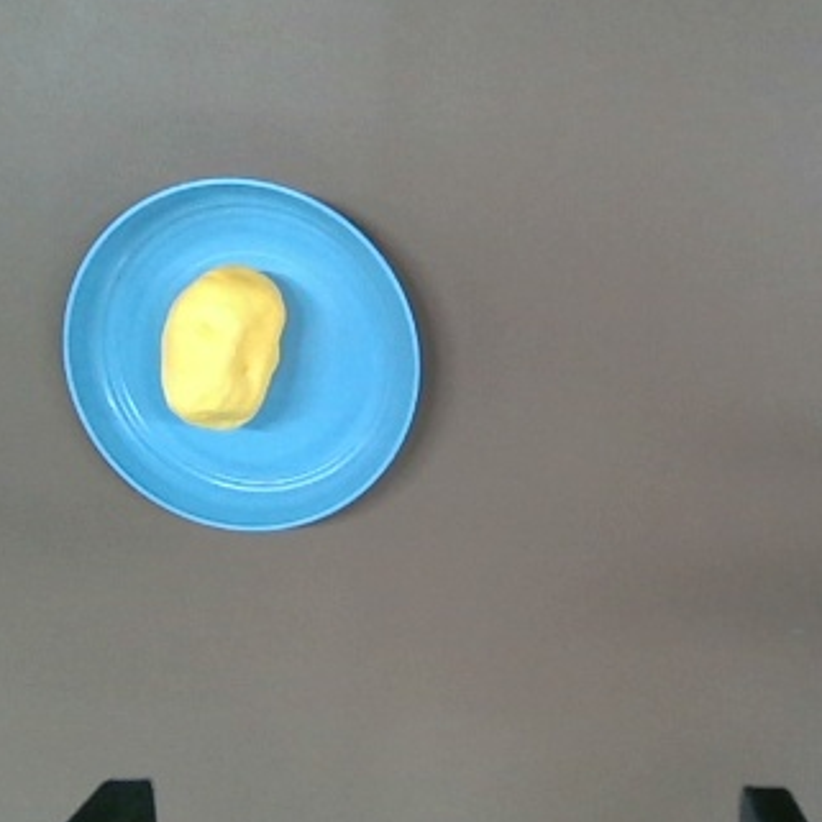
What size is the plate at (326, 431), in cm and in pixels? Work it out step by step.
True span ≈ 20.0 cm
Edges: (65, 354), (418, 354)
Apparent span = 418 − 65 = 353 px
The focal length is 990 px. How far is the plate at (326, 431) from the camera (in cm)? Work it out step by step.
Distance = focal length × true span ÷ apparent span = 990 × 20.0 ÷ 353 = 56.1 cm
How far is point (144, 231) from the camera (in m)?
0.548
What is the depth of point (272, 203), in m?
0.543
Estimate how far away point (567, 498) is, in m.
0.596
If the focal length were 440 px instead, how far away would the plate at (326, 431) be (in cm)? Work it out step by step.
Distance = focal length × true span ÷ apparent span = 440 × 20.0 ÷ 353 = 24.9 cm
